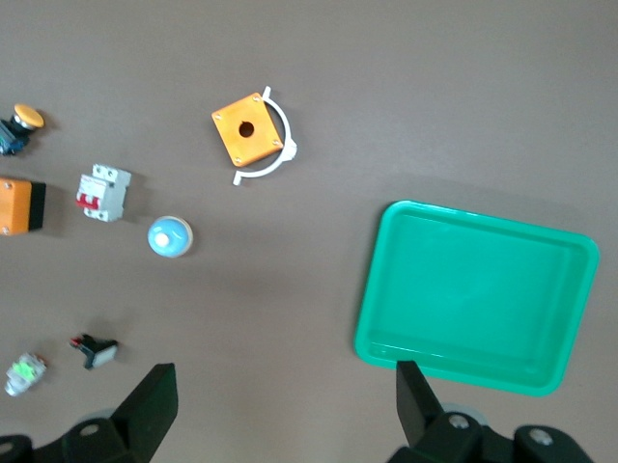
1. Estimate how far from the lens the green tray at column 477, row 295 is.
The camera sees the green tray at column 477, row 295 at a depth of 0.592 meters.
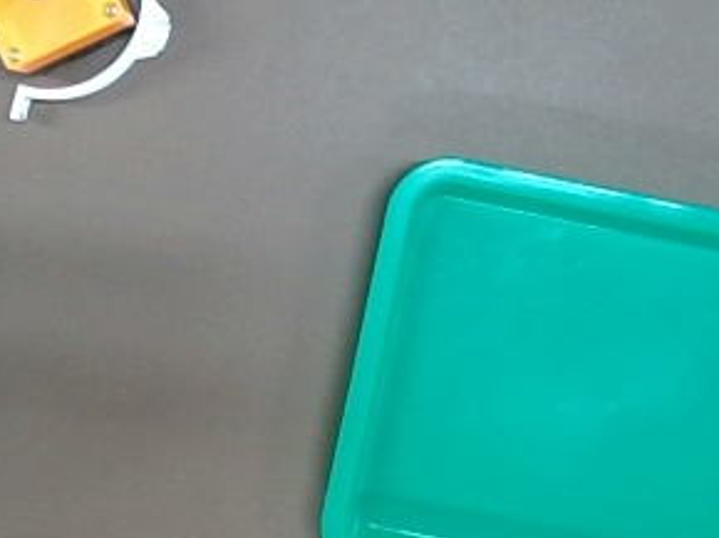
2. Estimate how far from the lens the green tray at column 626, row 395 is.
The camera sees the green tray at column 626, row 395 at a depth of 0.612 meters.
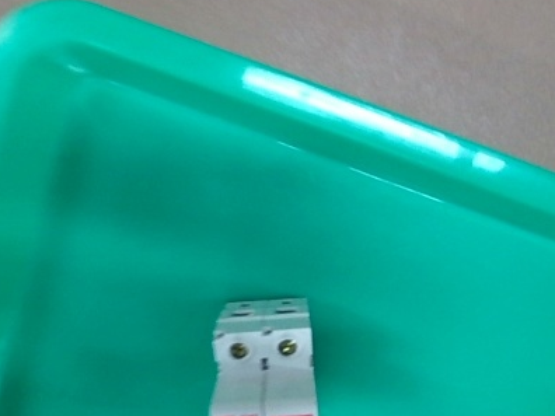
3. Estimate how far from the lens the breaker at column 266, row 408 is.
The camera sees the breaker at column 266, row 408 at a depth of 0.177 meters.
